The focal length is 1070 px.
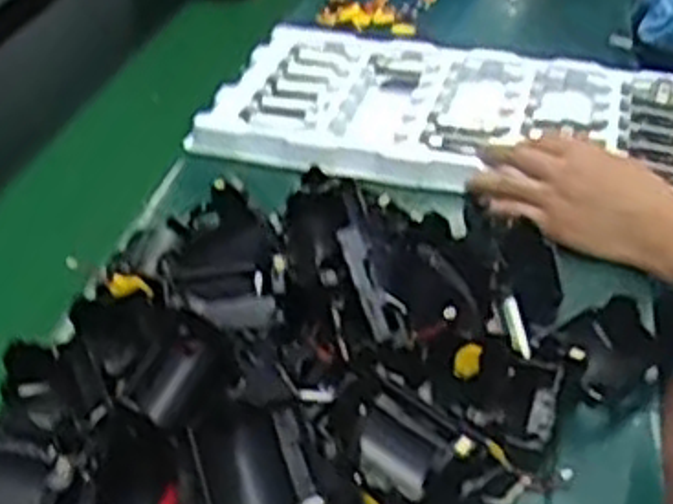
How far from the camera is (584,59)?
1038mm

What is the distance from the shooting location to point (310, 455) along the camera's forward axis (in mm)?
510

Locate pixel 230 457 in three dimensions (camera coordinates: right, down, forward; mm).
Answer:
(-51, 98, 511)

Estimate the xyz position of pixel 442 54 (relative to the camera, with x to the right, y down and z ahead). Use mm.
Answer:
(102, -190, 1039)

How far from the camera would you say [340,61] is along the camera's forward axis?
1.03 metres

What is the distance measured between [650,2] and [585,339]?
579 mm

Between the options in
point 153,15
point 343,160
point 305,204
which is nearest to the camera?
point 305,204

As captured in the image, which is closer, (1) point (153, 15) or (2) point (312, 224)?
(2) point (312, 224)

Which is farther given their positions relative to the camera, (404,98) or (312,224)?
(404,98)

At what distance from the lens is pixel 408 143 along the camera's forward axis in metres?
0.87

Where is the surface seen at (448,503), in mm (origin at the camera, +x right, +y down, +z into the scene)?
(55, 125, 535)

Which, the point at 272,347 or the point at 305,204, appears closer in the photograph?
the point at 272,347

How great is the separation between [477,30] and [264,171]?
0.69 meters

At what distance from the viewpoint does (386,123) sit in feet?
3.02

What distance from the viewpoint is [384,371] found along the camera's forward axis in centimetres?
58.2

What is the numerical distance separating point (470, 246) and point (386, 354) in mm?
110

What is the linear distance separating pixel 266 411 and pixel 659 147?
1.720 feet

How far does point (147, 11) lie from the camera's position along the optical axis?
1604 millimetres

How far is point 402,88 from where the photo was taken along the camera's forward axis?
0.99m

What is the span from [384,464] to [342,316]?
0.409 ft

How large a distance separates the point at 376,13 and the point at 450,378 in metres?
0.66

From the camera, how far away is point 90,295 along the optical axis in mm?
663

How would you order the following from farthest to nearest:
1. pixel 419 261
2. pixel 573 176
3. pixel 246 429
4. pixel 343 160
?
pixel 343 160 > pixel 573 176 > pixel 419 261 > pixel 246 429
